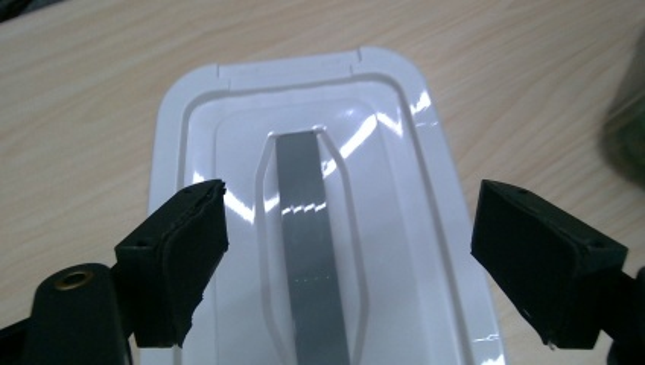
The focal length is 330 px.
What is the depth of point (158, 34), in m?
0.235
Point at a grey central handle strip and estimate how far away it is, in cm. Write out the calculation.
Position in the image: (312, 276)
Opposite edges: (285, 254), (331, 247)
Apparent size = sqrt((331 - 285)**2 + (254 - 247)**2) = 47 px
True size ~ 2.3 cm
Distance from the camera = focal length * true size / apparent size = 330 * 2.3 / 47 = 16.1 cm
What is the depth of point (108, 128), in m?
0.208
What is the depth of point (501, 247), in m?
0.085
